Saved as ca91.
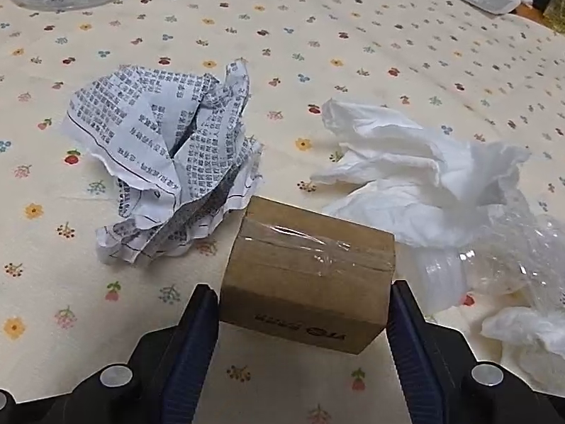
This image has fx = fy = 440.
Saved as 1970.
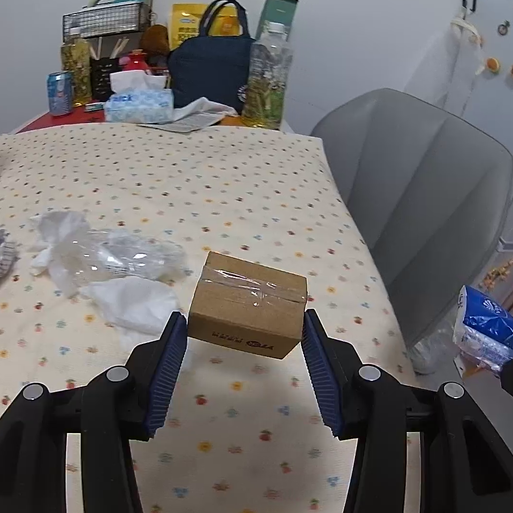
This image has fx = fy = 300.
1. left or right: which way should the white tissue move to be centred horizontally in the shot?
Right
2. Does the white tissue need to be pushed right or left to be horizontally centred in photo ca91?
Left
